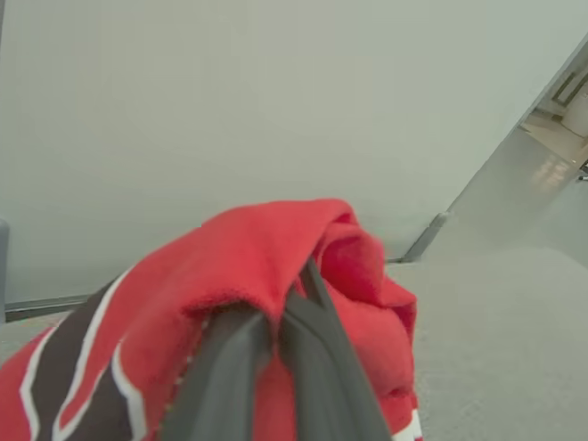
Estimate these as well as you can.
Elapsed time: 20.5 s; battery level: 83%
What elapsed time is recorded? 20.5 s
What distance separates the point at (514,46) from the camera, in millimeters? about 794 millimetres
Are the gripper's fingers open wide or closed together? Closed or nearly closed
The point at (442,106) — depth, in millimeters? about 809 millimetres
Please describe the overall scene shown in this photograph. A gripper with dark fingers is at the lower part of the view, with red fabric bunched around it. The fabric also has black and white stripes. Behind it are a plain, pale panel and a light grey surface, with a small part of the room visible at the right edge.
Looking at this photo, is the point at (482,59) or the point at (28,250) farther from where the picture was taken? the point at (482,59)
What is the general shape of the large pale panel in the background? Flat with straight edges
How far is the spot at pixel (580,384) located from the point at (560,433), in millimeters? about 112 millimetres
